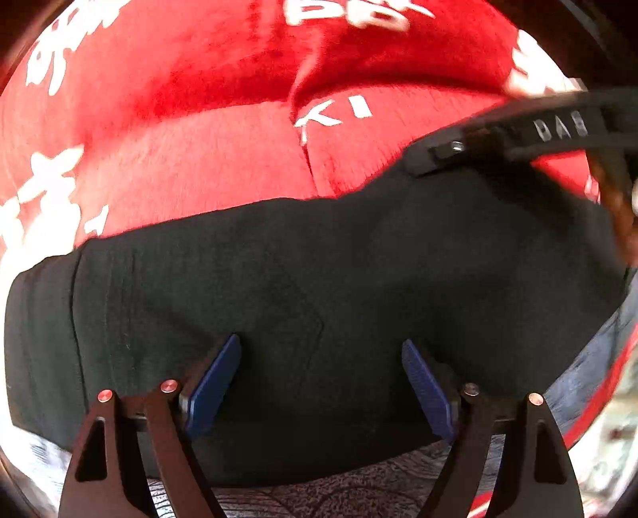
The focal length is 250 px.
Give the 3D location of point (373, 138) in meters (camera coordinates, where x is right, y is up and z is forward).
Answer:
(0.048, 0.121, 0.199)

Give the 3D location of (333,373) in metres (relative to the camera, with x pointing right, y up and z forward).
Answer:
(0.007, -0.052, 0.119)

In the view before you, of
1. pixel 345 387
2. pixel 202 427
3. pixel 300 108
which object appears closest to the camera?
pixel 202 427

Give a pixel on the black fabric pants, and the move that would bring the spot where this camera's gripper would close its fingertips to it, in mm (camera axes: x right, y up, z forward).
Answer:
(319,279), offset (-1, 30, 6)

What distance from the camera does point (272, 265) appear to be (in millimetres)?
139

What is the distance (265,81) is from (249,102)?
0.033 metres

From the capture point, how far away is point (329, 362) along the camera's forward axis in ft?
0.398

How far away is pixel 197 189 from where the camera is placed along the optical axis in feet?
0.559

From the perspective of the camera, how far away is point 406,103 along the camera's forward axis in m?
0.217

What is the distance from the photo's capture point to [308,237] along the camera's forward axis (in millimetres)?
142

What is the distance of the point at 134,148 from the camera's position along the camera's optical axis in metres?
0.195

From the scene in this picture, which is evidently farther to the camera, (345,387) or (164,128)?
(164,128)

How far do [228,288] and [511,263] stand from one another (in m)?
0.168

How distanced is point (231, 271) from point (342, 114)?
7.86 inches

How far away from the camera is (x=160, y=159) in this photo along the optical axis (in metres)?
0.184

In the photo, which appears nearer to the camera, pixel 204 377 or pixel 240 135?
pixel 204 377

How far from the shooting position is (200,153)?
0.188 m

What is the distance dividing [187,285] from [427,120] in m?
0.260
